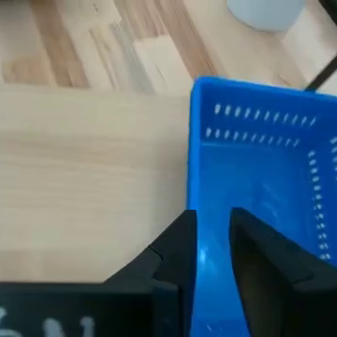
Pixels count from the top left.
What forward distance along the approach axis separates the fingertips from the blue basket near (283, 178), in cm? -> 12.9
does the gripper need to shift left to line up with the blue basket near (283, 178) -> no
